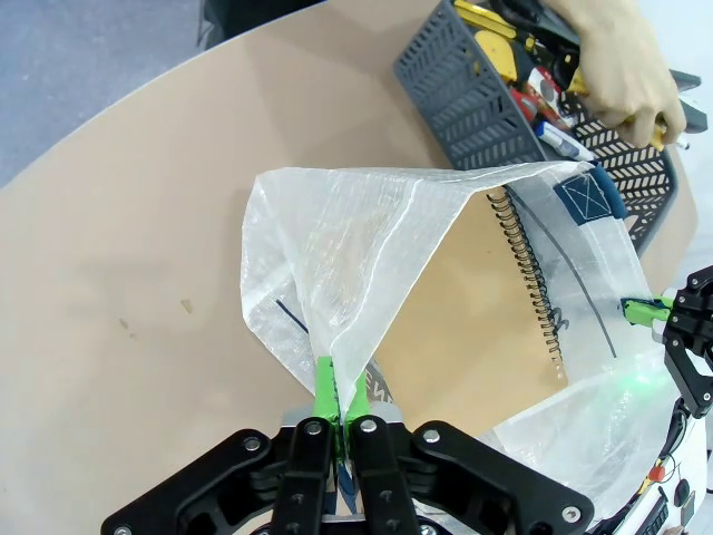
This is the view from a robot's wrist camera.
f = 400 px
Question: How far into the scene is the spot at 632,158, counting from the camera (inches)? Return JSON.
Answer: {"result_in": 15.0}

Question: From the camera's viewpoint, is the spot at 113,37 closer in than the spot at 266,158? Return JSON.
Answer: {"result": false}

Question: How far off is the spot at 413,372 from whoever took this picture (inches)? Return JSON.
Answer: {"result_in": 11.1}

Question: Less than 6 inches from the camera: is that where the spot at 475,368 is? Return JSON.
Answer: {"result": false}

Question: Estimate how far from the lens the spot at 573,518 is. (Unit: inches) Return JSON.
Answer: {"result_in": 2.6}

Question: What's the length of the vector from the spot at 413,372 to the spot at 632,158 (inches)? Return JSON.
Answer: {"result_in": 14.3}

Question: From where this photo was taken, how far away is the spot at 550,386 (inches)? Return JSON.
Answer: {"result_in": 12.0}

